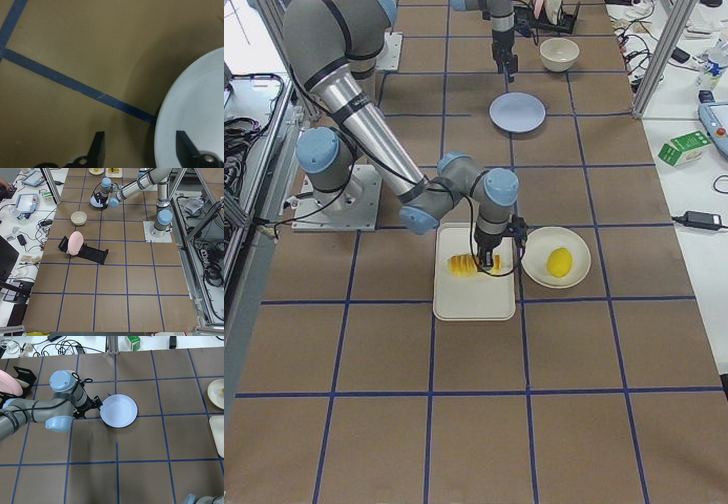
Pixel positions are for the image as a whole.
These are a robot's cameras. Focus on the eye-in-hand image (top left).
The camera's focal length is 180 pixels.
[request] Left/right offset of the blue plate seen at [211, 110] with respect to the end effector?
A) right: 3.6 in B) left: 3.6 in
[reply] A
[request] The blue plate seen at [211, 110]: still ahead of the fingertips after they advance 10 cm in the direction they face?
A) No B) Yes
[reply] A
